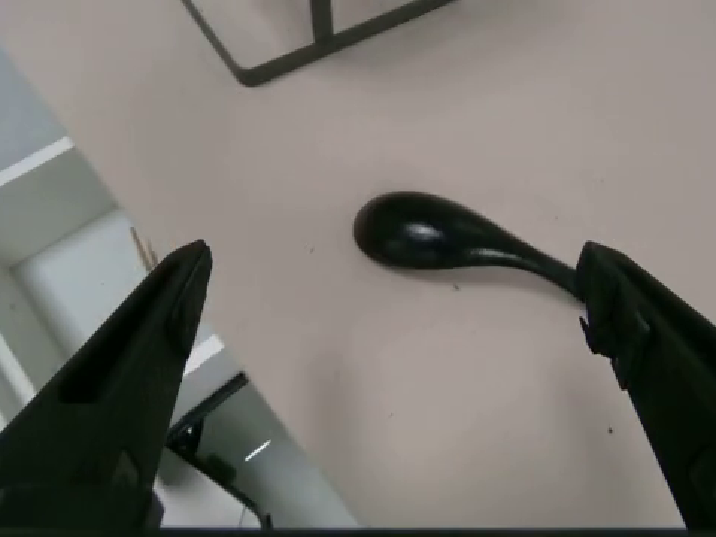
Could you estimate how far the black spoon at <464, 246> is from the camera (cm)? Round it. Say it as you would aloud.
twenty-two centimetres

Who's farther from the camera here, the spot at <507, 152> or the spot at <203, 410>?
the spot at <203, 410>

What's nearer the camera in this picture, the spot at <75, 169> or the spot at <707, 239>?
the spot at <707, 239>

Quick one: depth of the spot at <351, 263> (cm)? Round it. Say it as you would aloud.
twenty-four centimetres

